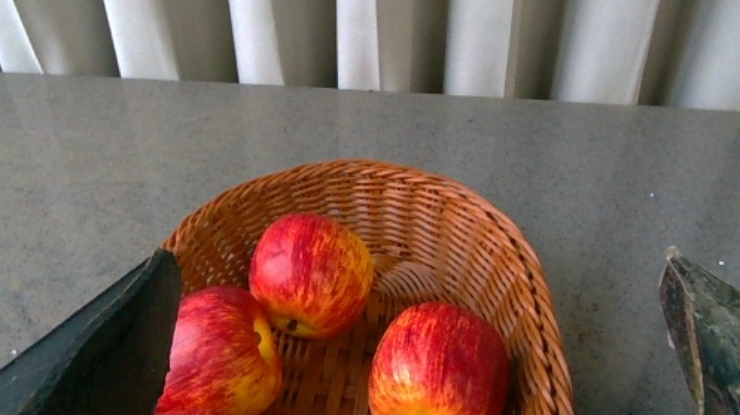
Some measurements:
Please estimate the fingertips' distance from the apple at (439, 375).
About 19.2 centimetres straight-line.
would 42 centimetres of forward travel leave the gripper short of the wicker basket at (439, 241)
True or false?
False
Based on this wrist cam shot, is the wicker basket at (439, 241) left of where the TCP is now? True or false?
False
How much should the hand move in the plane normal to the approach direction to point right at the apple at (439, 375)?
The sideways and vertical offset from the gripper's axis to the apple at (439, 375) is 2.8 centimetres to the right and 15.8 centimetres down.
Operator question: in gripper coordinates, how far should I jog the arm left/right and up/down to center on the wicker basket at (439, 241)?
Go 4.7 centimetres to the right and 19.8 centimetres down.
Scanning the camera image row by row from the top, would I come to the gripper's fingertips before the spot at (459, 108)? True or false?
False.
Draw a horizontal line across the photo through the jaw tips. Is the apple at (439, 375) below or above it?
The apple at (439, 375) appears below the jaw tips in the photo.
